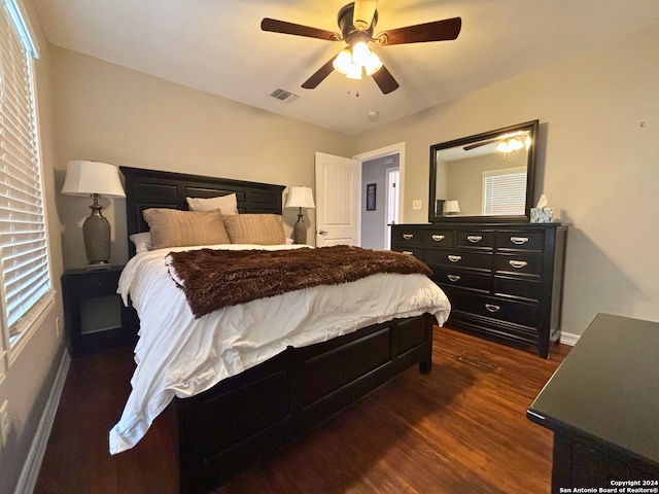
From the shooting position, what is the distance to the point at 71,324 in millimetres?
2219

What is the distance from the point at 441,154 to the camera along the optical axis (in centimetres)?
327

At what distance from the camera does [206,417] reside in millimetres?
1021

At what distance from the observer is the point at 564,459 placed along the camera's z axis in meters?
0.48

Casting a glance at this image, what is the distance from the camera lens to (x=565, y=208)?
97.3 inches

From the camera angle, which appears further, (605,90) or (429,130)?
(429,130)

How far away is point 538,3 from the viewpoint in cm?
180

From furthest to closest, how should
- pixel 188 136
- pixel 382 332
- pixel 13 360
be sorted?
pixel 188 136 > pixel 382 332 > pixel 13 360

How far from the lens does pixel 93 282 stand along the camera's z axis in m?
2.23

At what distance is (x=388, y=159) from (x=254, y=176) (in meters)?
3.04

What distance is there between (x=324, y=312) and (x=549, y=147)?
2668mm

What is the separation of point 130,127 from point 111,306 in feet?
5.56

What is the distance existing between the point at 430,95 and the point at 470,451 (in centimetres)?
322

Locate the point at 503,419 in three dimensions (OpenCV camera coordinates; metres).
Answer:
(0.95, 0.95, 1.52)

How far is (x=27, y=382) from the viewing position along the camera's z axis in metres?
1.21

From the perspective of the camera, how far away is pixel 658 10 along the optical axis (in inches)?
74.3

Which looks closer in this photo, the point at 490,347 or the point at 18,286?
the point at 18,286

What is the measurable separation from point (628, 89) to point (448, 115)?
146cm

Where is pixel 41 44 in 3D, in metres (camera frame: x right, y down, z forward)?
(-2.07, -1.45, 1.99)

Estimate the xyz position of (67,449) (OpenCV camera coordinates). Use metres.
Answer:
(-1.24, 0.96, 1.31)

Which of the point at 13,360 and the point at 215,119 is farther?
the point at 215,119

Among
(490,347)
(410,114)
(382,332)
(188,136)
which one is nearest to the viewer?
(382,332)

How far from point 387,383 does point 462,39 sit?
103 inches
